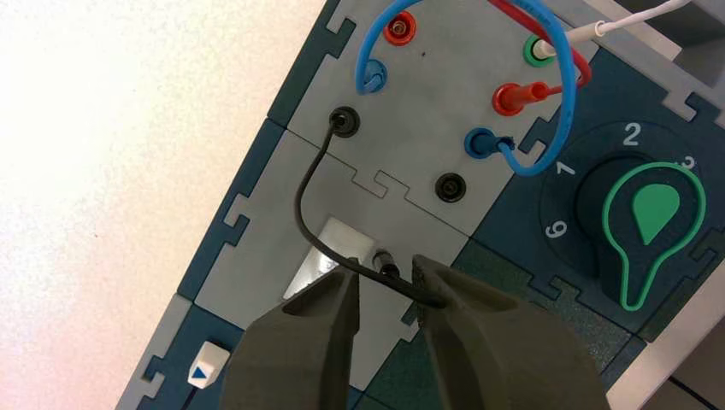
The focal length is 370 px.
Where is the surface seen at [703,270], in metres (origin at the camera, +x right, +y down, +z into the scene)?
(0.165, 0.030, 0.177)

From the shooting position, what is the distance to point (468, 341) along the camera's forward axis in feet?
0.283

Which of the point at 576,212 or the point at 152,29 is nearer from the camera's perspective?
the point at 576,212

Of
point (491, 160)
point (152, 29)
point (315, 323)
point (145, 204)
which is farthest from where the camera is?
point (145, 204)

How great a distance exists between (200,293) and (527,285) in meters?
0.161

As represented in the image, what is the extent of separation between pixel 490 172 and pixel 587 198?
43 mm

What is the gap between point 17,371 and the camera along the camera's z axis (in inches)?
11.58

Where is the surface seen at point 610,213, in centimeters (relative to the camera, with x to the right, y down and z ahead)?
(10.3, 0.2, 15.2)

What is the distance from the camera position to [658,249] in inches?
6.10

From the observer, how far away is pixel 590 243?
6.89 inches

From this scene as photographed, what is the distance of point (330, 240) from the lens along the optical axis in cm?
17.8

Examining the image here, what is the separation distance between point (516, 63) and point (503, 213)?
0.218 ft

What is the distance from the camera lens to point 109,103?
0.817ft

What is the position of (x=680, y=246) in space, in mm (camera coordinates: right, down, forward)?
(133, 16, 153)

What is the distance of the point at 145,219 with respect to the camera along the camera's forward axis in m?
0.266

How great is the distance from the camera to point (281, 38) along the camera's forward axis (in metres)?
0.239

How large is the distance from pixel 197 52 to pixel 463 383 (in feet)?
0.808

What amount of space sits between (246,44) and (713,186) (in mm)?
265

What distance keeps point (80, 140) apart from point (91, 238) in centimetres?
7.1

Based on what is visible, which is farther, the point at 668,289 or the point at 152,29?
the point at 152,29

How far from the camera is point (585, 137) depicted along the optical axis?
0.165 m

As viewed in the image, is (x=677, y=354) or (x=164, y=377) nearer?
(x=164, y=377)

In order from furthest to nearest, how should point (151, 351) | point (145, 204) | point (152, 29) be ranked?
1. point (145, 204)
2. point (152, 29)
3. point (151, 351)
